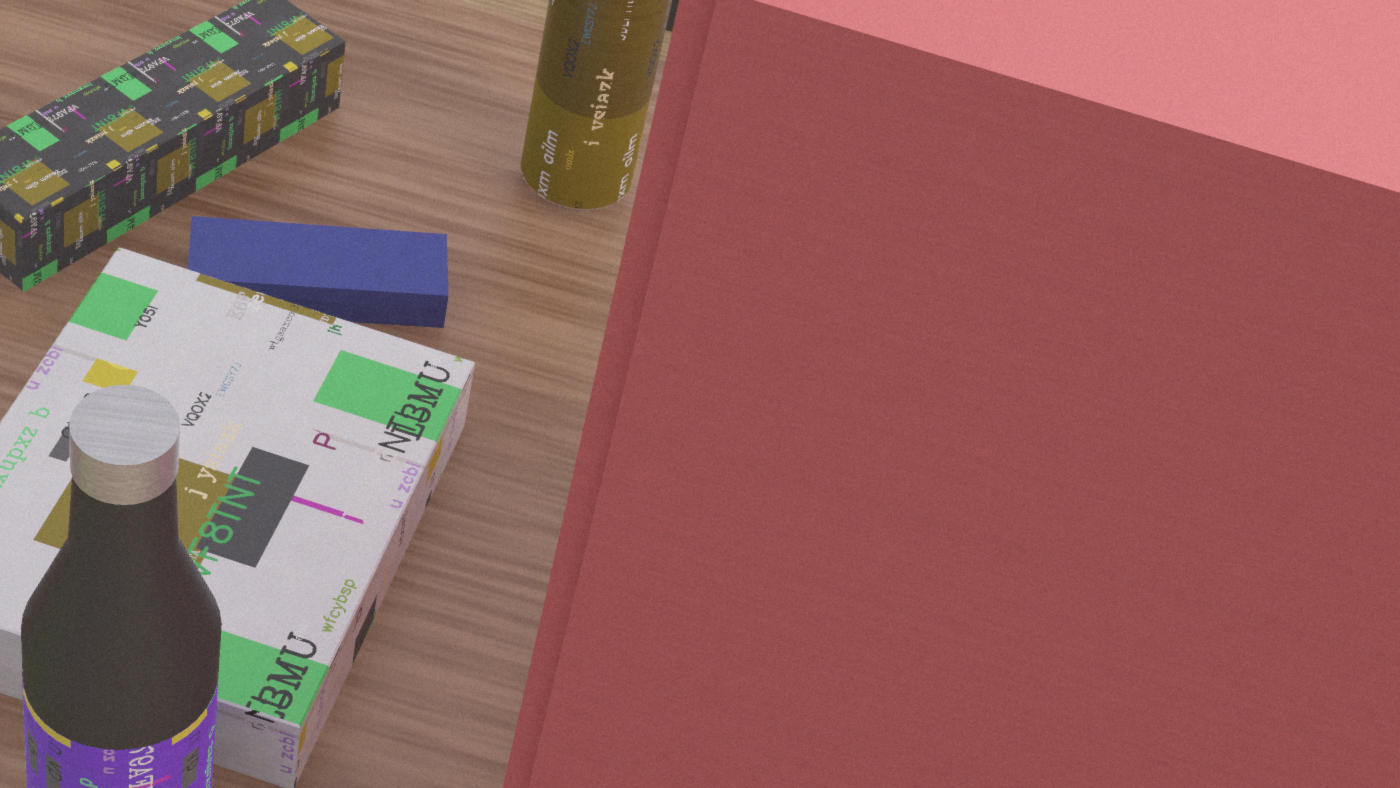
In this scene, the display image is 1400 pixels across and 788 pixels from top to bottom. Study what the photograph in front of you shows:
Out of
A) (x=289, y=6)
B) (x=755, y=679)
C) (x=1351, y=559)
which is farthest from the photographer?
(x=289, y=6)

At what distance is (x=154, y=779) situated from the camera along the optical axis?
28.84 inches

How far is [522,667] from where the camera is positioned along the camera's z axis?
907 mm

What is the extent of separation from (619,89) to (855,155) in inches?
20.18

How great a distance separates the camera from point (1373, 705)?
62.1 centimetres

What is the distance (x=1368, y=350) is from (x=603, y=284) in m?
0.559

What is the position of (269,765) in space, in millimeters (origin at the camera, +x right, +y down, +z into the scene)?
(-155, 134, 842)

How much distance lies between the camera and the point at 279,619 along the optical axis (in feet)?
2.790

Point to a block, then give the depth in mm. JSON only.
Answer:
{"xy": [329, 267], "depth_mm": 1007}

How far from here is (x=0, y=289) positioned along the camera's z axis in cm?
99.0

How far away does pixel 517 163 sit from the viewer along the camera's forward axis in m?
1.105

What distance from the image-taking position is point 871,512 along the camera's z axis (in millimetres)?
614

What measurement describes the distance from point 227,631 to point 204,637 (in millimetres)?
134

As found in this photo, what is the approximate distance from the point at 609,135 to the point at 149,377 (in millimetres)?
248

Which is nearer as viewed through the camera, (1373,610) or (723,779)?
(1373,610)

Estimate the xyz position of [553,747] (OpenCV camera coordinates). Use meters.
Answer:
(-0.045, 0.109, 0.718)

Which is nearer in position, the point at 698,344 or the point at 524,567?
the point at 698,344

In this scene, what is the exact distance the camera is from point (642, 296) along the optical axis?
584 millimetres
